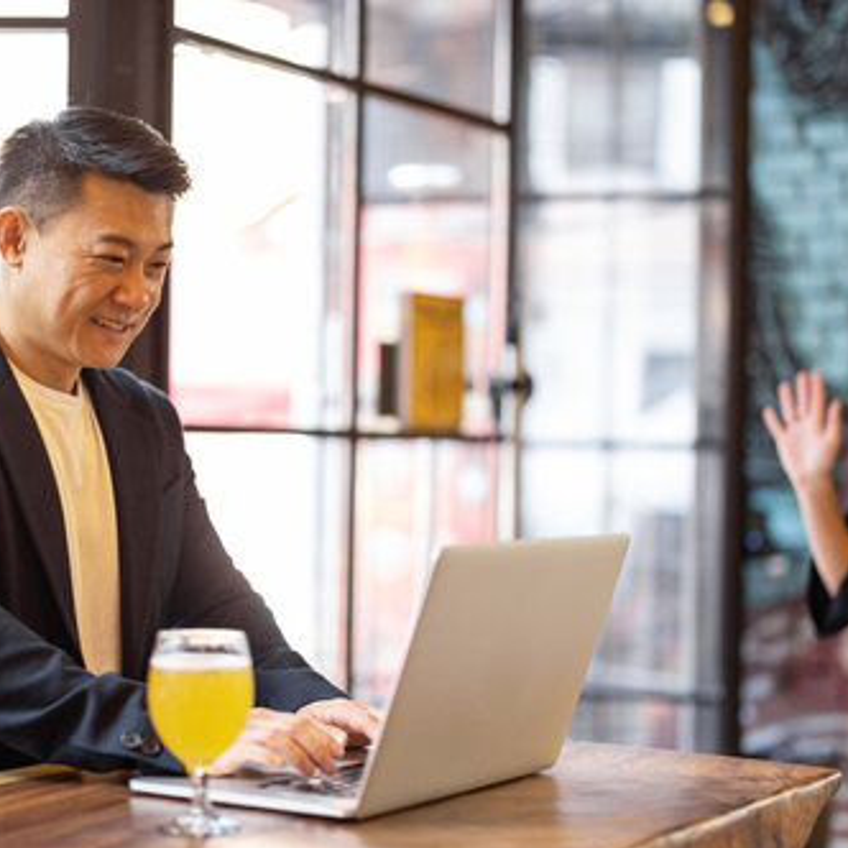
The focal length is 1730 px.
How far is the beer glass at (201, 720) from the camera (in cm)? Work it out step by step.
Edge pixels: (201, 629), (201, 837)
Actual span ≈ 18.9 cm
Span in pixels = 837 − 629 = 208 px
Distance from the camera = focal length × actual span / span in pixels = 1730 × 18.9 / 208 = 157.2 cm
